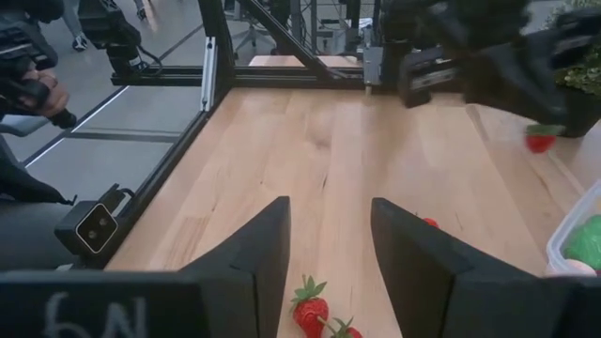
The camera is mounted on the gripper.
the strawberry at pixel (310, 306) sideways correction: Left 1 millimeter.
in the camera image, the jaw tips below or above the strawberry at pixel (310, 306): Above.
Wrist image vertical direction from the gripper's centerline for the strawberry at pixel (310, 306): Down.
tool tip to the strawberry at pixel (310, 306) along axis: 113 millimeters.
